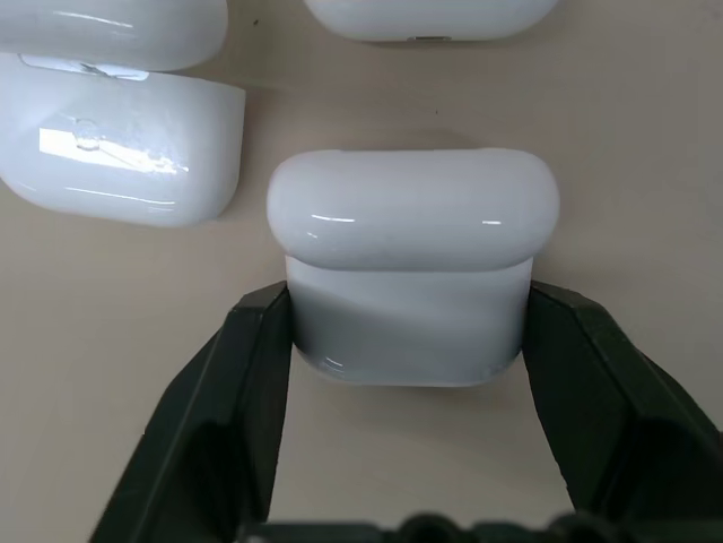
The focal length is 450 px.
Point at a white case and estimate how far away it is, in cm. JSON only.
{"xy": [410, 248], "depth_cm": 7.6}
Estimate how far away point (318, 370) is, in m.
0.093
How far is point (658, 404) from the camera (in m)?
0.061
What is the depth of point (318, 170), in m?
0.077
